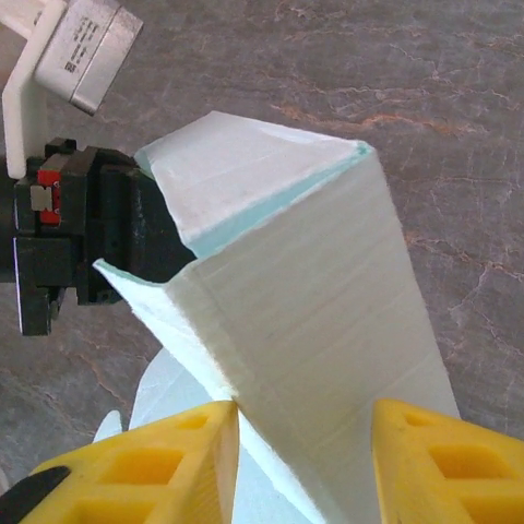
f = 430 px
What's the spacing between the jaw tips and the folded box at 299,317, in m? 0.025 m
